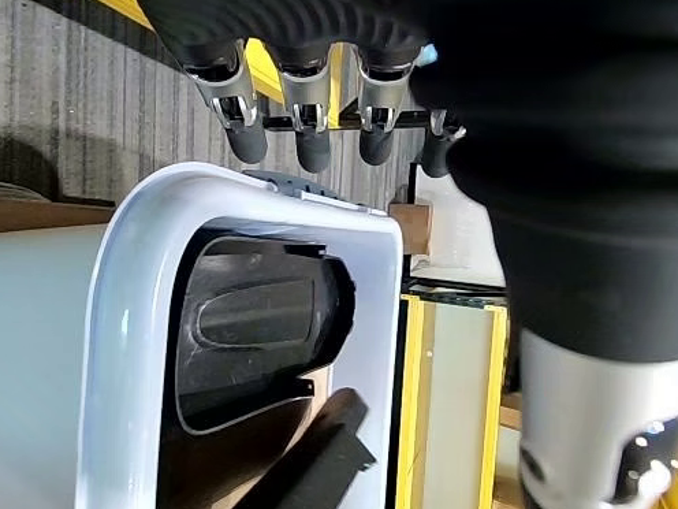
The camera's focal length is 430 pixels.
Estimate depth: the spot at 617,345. The spot at 617,345 sits about 0.057 meters away.
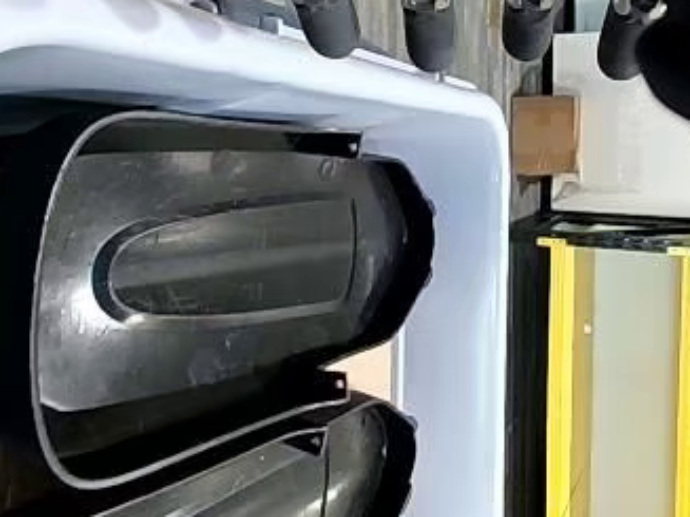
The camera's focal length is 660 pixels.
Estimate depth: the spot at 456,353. The spot at 456,353 sits about 0.469 meters away.
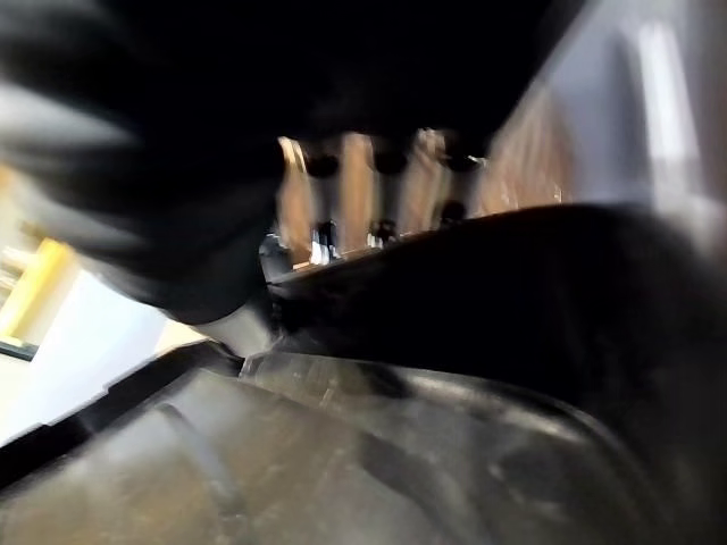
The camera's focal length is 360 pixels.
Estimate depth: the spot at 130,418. The spot at 130,418 sits about 0.131 meters away.
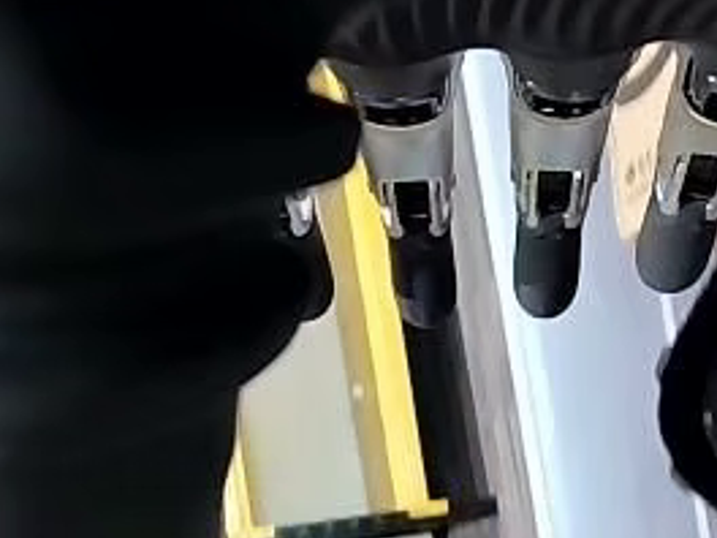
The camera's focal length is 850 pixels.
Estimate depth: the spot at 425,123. The spot at 425,123 sits about 0.137 meters away.
